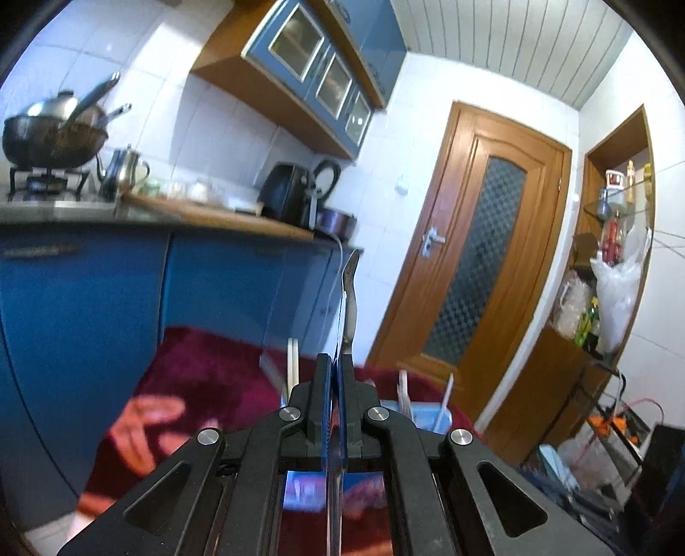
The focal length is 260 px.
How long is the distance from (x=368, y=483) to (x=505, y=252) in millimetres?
1492

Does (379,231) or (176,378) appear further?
(379,231)

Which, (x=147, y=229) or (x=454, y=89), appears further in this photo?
(x=454, y=89)

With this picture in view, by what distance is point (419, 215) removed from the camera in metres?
1.440

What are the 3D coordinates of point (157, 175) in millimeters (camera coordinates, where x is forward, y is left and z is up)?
(749, 667, 439)

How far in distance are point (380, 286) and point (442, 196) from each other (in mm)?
656

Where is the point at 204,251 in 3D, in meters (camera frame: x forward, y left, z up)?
(0.554, 0.304, 0.094)

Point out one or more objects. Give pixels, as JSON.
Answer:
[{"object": "handle", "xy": [349, 300]}]

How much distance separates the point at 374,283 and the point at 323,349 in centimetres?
55.5

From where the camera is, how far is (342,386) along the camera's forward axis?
3.79 inches

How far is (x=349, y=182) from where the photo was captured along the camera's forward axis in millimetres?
1571

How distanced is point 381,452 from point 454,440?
0.022 metres

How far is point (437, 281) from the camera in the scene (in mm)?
1430

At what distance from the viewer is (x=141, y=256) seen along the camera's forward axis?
39.8 cm

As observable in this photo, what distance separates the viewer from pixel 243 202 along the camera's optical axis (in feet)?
3.068

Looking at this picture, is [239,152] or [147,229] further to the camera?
[239,152]

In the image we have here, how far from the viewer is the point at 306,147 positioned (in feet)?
4.884

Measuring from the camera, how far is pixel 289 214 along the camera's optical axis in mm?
1130
